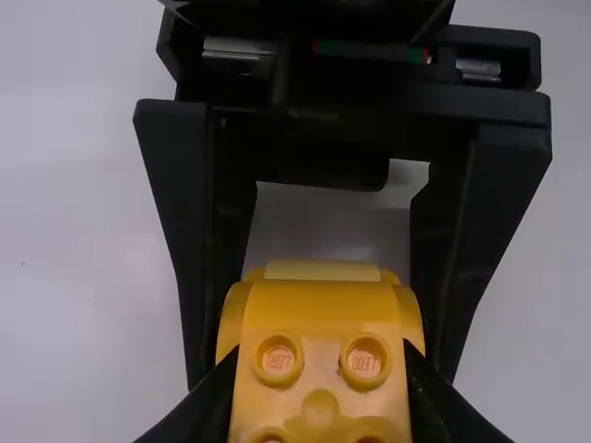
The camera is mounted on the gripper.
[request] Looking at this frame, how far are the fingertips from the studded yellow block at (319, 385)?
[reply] about 1.0 inches
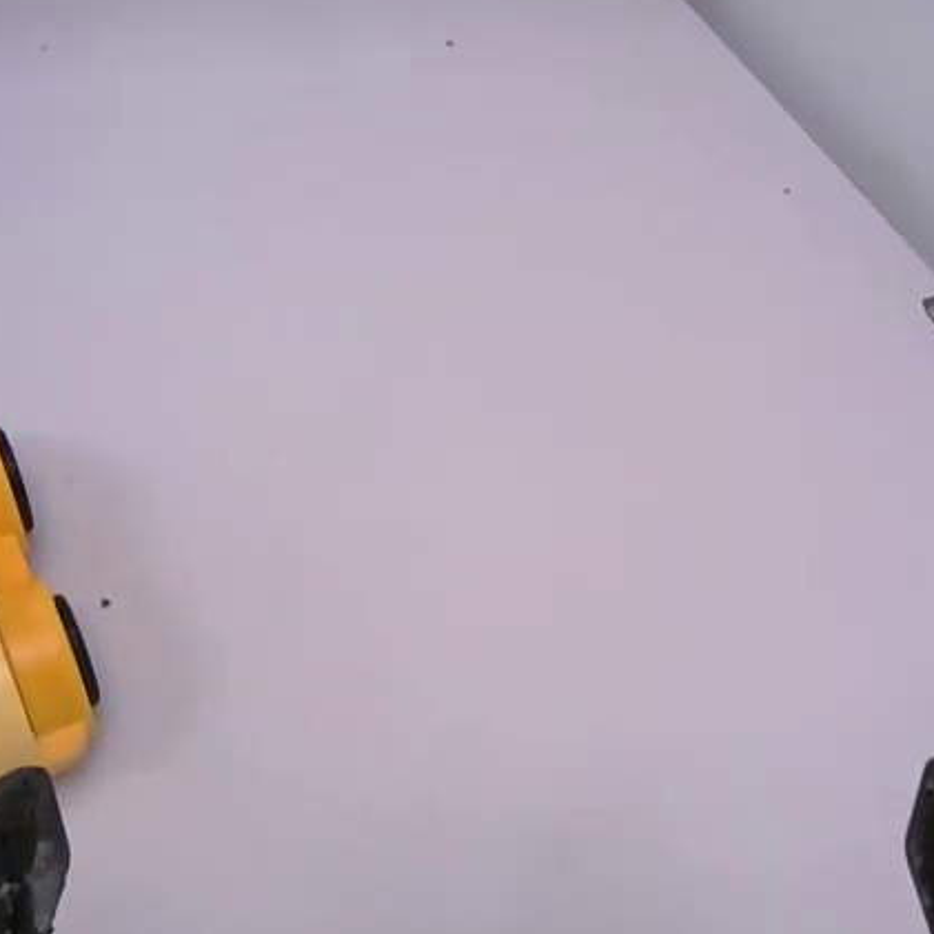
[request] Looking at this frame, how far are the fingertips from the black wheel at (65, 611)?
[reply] about 5.2 inches
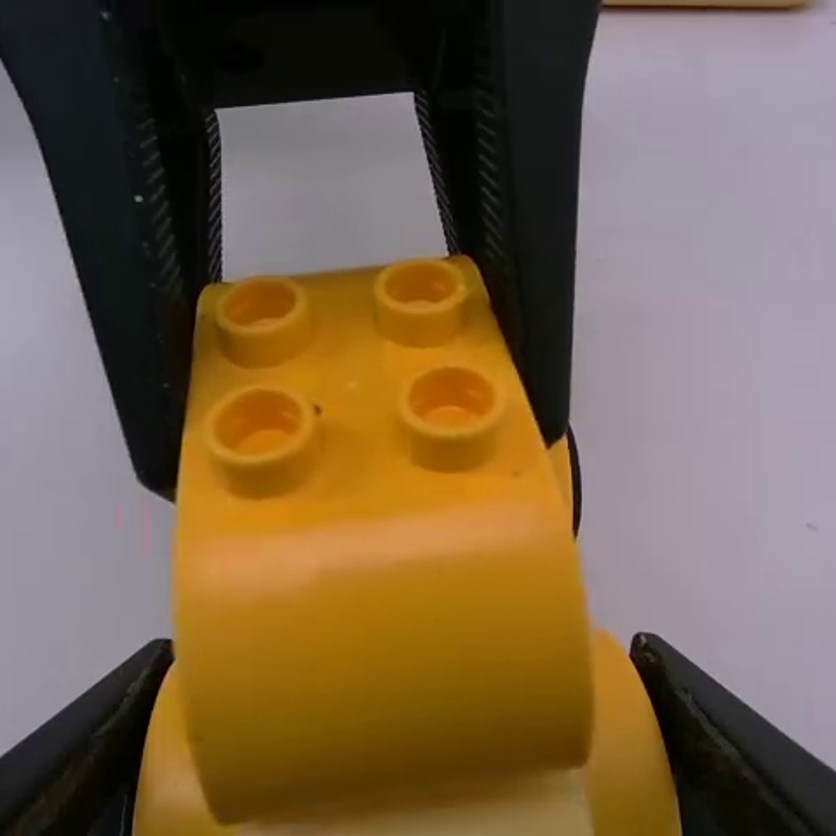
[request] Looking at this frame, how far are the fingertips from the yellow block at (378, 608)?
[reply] about 1.7 inches
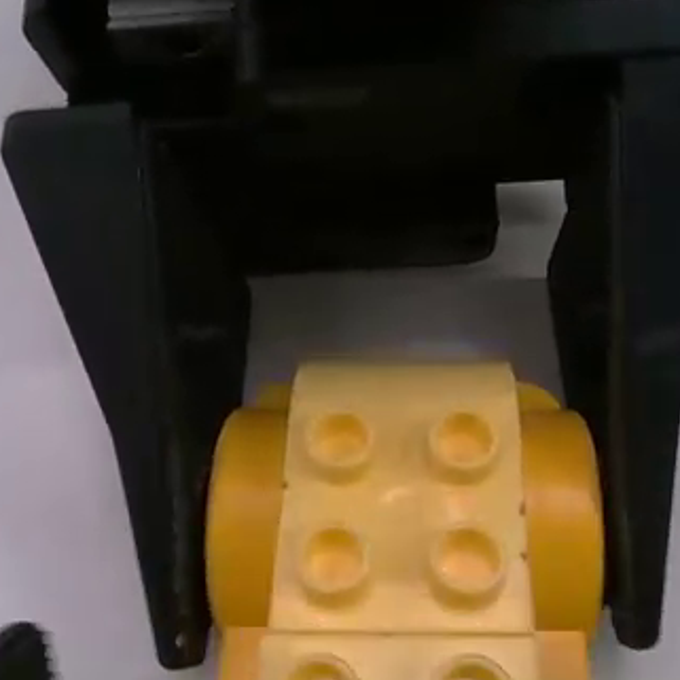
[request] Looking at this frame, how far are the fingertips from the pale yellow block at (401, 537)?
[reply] about 0.6 inches
